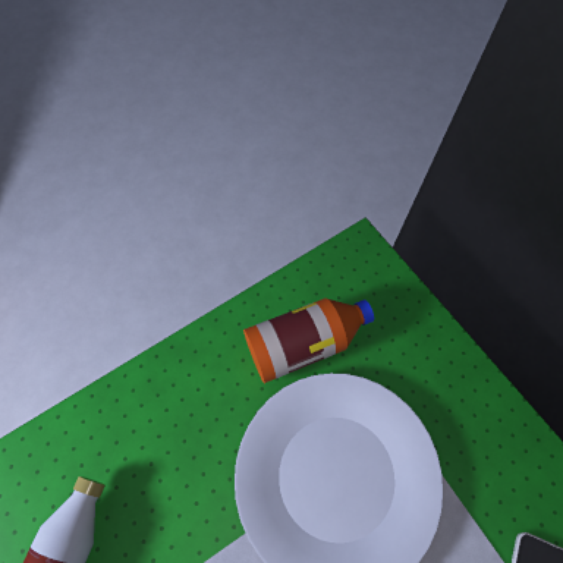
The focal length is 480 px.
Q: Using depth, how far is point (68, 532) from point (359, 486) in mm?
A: 312 mm
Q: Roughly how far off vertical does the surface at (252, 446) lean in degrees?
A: 69 deg
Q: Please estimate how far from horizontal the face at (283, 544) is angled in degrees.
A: 21 deg
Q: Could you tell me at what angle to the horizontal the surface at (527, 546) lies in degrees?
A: 1 deg
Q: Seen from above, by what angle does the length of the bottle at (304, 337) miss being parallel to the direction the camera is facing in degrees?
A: 66 deg
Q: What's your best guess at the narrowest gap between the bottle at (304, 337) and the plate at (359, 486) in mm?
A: 12 mm
